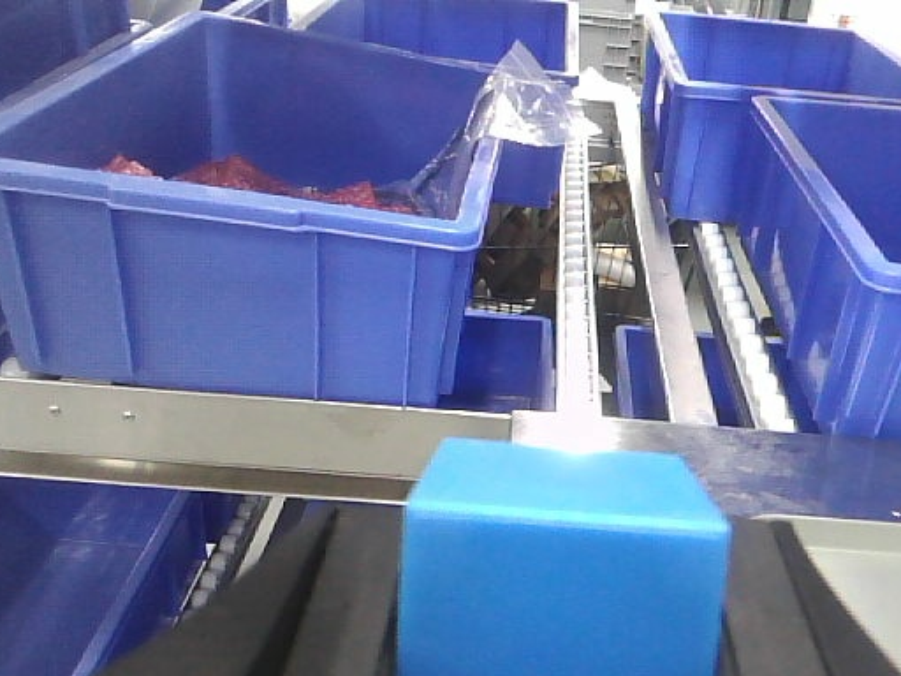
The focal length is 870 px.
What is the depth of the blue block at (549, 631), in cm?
9.3
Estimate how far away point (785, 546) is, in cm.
11.1
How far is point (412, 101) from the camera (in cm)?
94.0
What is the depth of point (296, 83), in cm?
93.5
